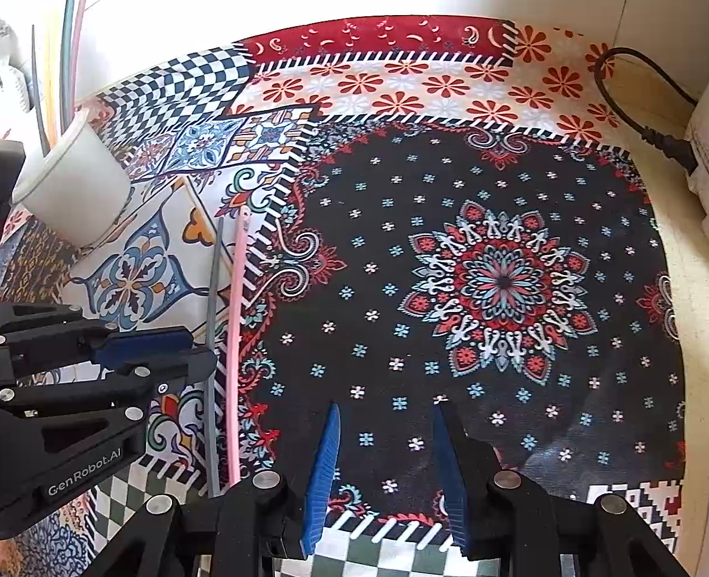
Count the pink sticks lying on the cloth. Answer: There is one pink stick lying on the cloth.
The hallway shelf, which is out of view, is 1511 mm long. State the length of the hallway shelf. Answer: 1511 mm
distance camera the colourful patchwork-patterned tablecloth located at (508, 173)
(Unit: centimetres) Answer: 19.7 centimetres
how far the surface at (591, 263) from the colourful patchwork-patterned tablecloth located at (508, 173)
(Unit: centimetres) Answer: 7.4 centimetres
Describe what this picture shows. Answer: Black robot grippers with blue finger pads are over a colourful patchwork-patterned cloth, with a pink stick and a grey stick lying on it, a white cup holding more sticks at the left and a black cable at the upper right.
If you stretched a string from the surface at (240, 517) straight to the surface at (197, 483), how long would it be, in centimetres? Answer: 10.9 centimetres
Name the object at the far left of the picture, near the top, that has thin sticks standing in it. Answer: It is a white cup.
